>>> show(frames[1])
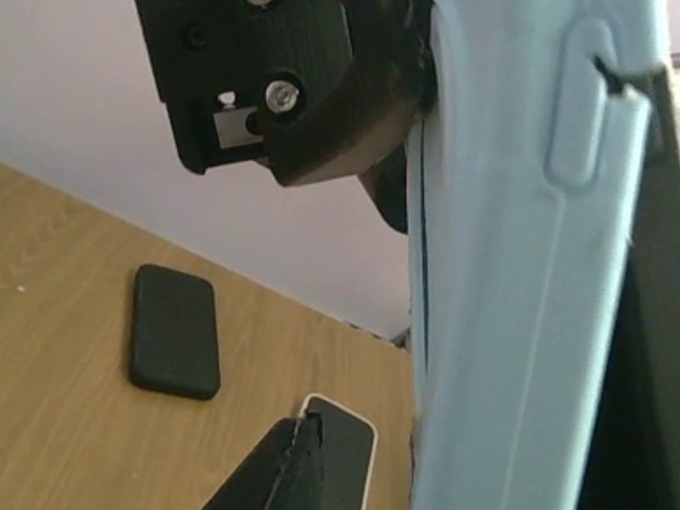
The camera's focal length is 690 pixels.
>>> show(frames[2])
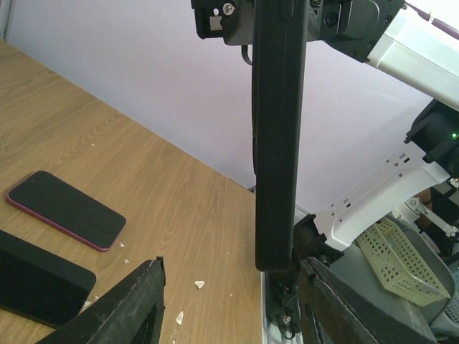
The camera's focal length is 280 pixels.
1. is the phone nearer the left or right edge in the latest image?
left
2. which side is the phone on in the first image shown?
left
